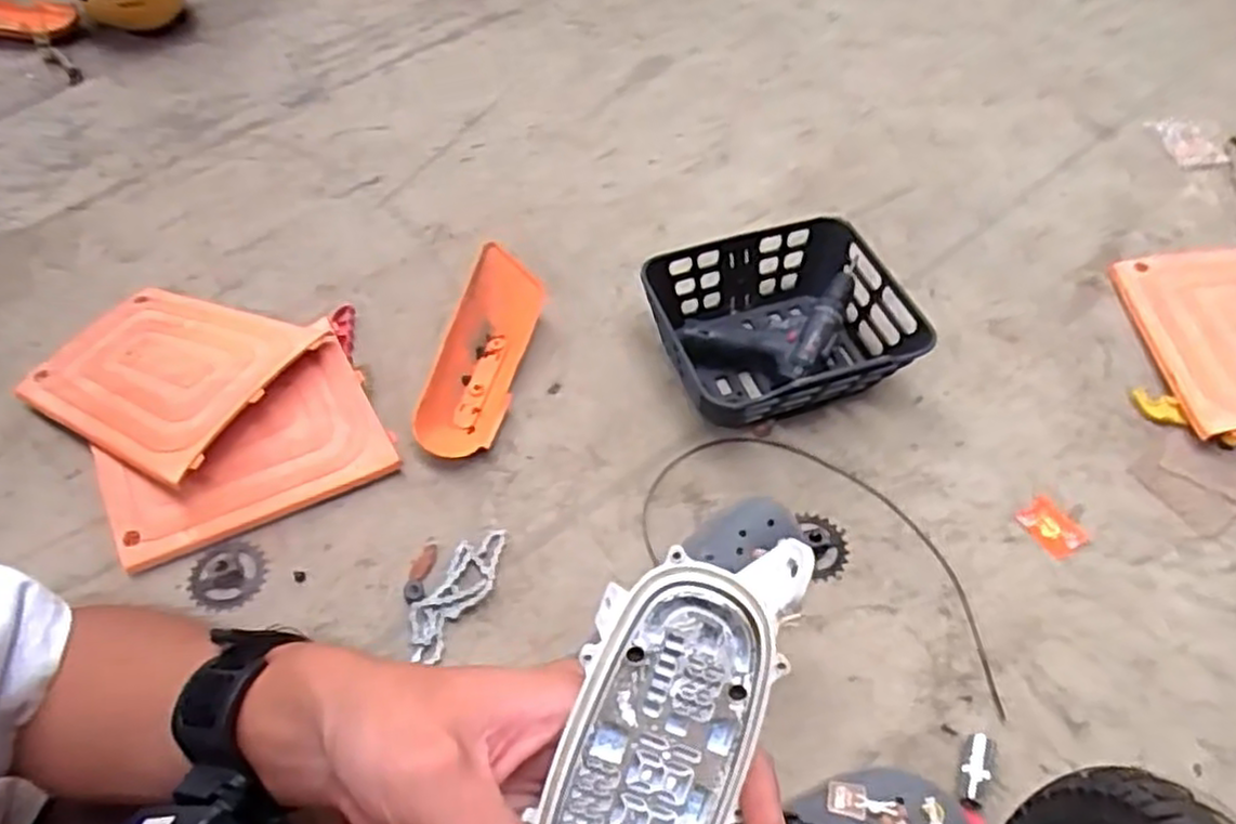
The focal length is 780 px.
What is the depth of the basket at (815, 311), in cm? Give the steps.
Endpoints: (670, 361), (901, 285)
True span ≈ 32.5 cm
Span in the image = √((901 - 670)² + (361 - 285)²) = 243 px
Depth = focal length · true span / span in the image = 780 · 32.5 / 243 = 104.3 cm
